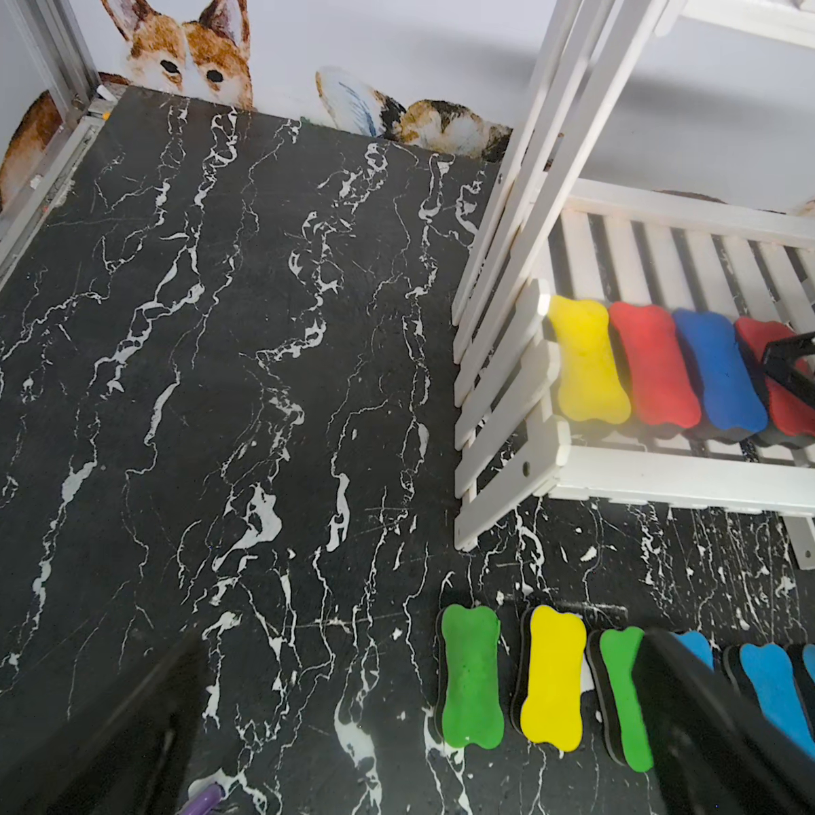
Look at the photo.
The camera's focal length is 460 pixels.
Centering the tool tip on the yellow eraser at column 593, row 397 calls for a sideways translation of 83 mm to the right.
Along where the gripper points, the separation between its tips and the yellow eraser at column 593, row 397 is 135 mm.
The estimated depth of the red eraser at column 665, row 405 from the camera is 225 mm.
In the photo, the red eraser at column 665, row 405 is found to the right of the gripper.
